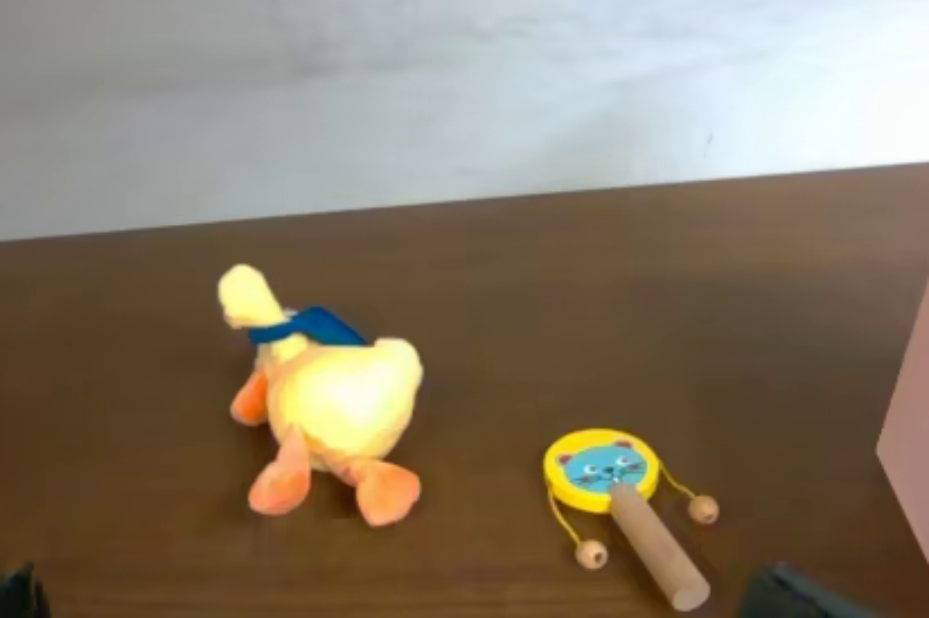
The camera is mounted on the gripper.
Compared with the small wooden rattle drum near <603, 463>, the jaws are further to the left in the image.
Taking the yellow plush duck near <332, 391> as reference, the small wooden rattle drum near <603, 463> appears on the right side in the photo.
